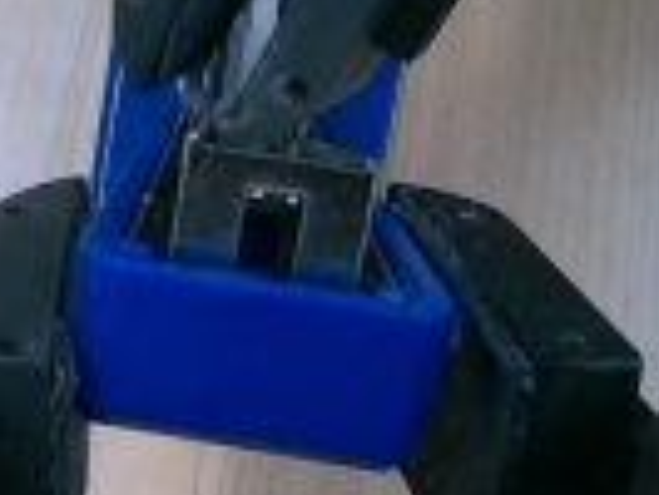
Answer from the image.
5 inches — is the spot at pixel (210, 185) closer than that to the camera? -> yes
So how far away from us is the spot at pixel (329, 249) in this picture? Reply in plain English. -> Close to 3.5 inches.
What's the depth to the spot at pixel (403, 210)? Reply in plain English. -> It's 4.1 inches away.
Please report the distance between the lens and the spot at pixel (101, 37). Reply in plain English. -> Estimated at 8.1 inches.
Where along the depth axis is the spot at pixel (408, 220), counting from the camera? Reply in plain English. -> The spot at pixel (408, 220) sits about 4.0 inches away.
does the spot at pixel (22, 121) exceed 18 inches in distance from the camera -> no
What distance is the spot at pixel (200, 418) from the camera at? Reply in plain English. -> I'd estimate 3.3 inches.
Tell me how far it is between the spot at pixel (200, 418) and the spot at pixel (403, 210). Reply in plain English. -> Straight line: 1.2 inches.
